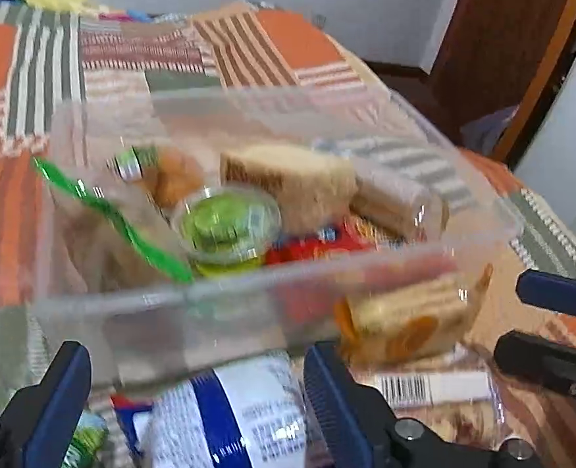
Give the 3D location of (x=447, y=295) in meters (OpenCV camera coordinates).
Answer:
(0.087, 0.032, 0.204)

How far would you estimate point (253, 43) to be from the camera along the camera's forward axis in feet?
2.073

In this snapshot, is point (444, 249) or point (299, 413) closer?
point (299, 413)

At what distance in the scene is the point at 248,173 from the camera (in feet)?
0.770

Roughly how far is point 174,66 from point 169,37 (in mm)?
107

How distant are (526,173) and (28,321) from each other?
150.5 centimetres

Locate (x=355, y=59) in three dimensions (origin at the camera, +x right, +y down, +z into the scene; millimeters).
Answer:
(127, -295, 645)

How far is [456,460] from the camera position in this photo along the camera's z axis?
0.234 ft

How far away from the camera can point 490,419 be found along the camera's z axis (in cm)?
17.9

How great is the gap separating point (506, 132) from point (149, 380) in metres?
1.453

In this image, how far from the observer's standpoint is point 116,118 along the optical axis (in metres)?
0.227

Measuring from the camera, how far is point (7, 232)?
0.723 feet

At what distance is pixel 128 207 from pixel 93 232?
0.058ft

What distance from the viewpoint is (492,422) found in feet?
0.588

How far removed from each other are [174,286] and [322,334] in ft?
0.337

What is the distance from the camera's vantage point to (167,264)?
14.6 centimetres

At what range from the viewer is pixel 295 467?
108 mm

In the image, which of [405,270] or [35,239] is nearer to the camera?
[405,270]

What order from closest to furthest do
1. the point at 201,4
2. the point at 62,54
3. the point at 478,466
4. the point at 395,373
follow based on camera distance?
1. the point at 478,466
2. the point at 395,373
3. the point at 62,54
4. the point at 201,4

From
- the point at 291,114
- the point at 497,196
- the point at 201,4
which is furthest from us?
the point at 201,4

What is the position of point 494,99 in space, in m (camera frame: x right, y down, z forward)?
(1.126, -0.698, 1.871)

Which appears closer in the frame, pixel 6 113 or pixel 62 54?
pixel 6 113

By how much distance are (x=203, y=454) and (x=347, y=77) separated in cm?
60.6
